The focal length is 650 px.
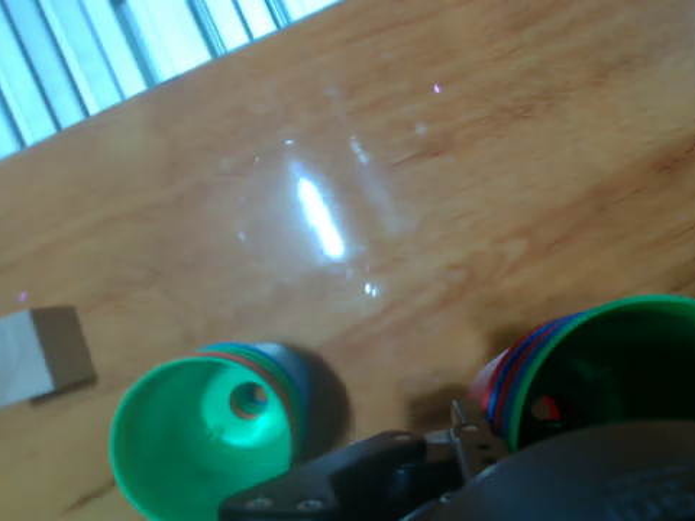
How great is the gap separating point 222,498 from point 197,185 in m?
0.194

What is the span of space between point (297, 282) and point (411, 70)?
0.152 metres

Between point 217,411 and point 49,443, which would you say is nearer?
point 217,411

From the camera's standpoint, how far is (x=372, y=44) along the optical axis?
1.352 feet

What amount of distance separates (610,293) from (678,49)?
0.156 meters

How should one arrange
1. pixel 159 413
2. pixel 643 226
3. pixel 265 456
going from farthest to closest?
pixel 643 226 → pixel 265 456 → pixel 159 413

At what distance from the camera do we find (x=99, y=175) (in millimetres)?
425

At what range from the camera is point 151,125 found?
42.3cm

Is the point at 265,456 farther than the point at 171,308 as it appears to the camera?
No

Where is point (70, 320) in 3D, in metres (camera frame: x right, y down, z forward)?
(-0.172, 0.037, 0.416)

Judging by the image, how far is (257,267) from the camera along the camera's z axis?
1.373 ft

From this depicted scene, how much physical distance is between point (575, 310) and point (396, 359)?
0.117 meters

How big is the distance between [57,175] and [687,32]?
1.326 feet

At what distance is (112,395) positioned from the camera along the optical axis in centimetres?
42.6

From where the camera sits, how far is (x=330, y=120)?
414 mm

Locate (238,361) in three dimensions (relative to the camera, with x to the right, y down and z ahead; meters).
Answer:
(-0.047, 0.043, 0.283)

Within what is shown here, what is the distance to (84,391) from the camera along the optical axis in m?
0.427

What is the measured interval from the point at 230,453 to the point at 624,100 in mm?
315

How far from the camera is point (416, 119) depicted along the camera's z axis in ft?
1.345

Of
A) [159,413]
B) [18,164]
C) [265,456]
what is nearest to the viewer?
[159,413]

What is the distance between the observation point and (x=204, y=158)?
0.420 metres

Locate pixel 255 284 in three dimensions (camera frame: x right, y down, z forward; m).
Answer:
(-0.058, 0.015, 0.419)

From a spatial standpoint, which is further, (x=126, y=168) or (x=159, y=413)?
(x=126, y=168)
